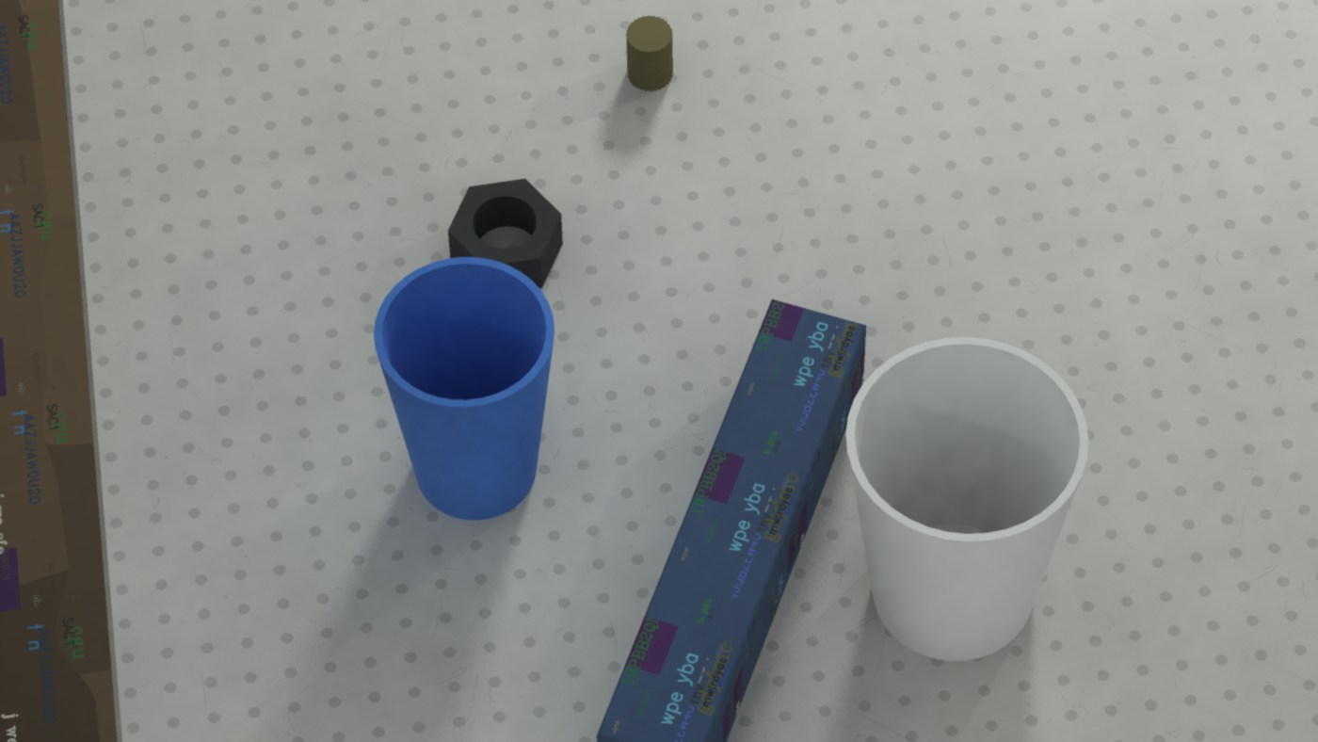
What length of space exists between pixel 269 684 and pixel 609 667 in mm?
125

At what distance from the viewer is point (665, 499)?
1613mm

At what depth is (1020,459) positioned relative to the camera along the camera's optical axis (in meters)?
1.558

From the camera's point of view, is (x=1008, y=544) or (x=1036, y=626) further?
(x=1036, y=626)

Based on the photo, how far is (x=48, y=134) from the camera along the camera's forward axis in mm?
2888

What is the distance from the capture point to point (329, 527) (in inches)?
63.31

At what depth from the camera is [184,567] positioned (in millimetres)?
1599

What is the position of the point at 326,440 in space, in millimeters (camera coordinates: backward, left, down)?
(-1629, 126, 26)

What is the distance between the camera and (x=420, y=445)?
5.141ft

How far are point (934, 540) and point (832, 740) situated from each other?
0.110 metres

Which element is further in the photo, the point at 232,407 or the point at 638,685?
the point at 232,407

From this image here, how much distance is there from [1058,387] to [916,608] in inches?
3.82

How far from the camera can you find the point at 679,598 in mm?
1541

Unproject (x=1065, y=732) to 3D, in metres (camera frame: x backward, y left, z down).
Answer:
(-1.557, -0.147, 0.131)

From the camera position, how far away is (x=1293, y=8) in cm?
173.9

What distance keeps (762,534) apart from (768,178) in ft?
0.636
